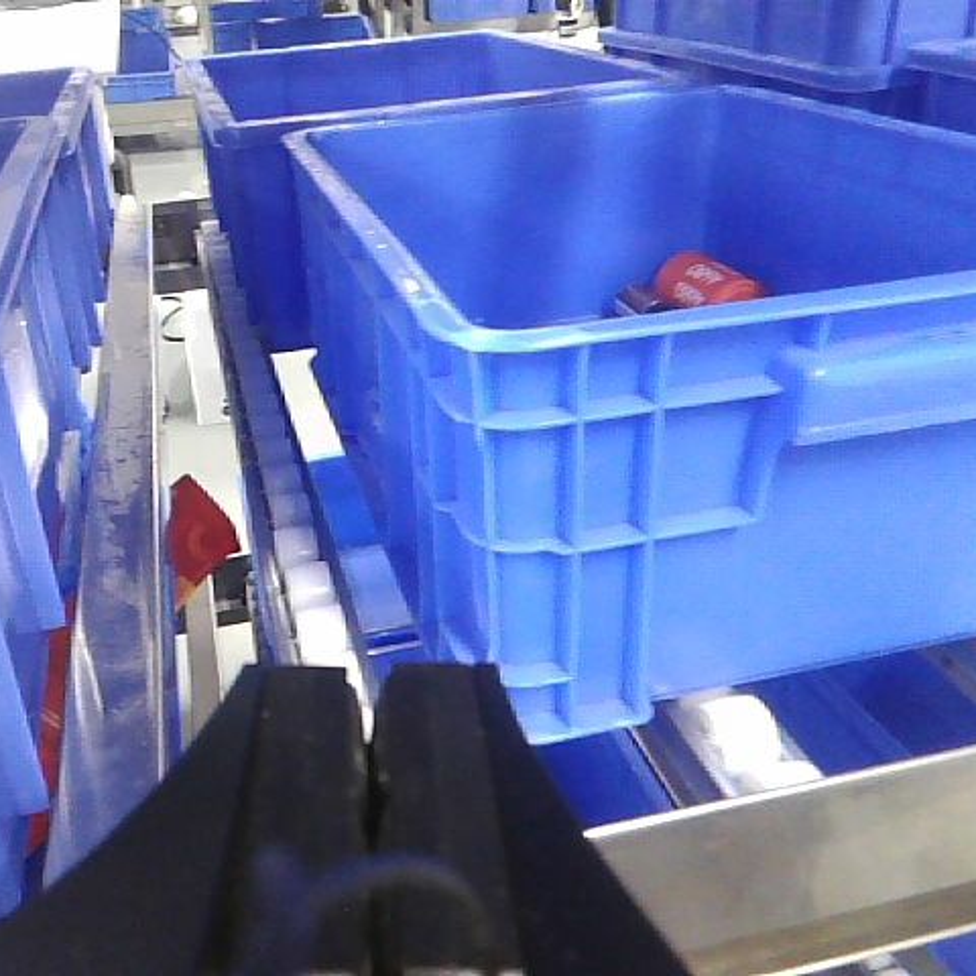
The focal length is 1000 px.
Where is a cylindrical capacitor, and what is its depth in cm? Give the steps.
Pixel: (692, 279)
Edge pixels: (655, 278), (749, 278)
Span in the image = 749 - 655 = 94 px
Real span ≈ 6.7 cm
Distance = focal length * real span / span in the image = 1000 * 6.7 / 94 = 71.3 cm
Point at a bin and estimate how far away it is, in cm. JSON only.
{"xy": [674, 503], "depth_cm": 34.4}
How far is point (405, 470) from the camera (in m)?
0.438
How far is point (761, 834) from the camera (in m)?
0.332
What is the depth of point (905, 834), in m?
0.345
